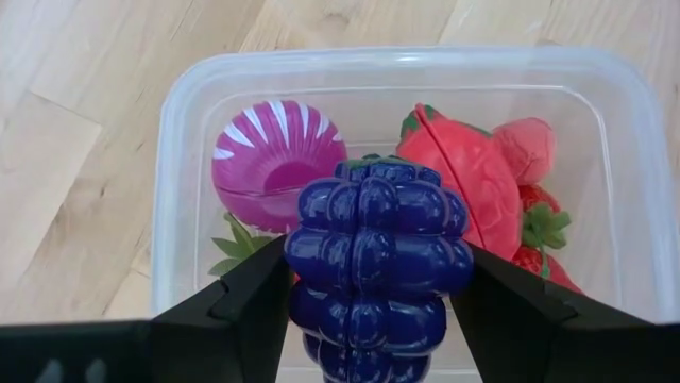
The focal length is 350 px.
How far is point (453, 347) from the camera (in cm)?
16.0
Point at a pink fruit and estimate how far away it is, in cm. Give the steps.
Location: (525, 136)
Edge pixels: (514, 121), (545, 175)
Span in the image = √((545 − 514)² + (175 − 121)²) = 62 px
True span ≈ 2.6 cm
Depth = focal length × true span / span in the image = 350 × 2.6 / 62 = 14.7 cm
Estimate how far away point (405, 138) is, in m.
0.14
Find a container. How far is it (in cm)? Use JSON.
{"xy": [490, 85], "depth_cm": 13.9}
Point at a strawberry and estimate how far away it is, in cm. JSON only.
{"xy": [527, 259], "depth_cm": 13.5}
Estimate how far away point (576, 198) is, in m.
0.17
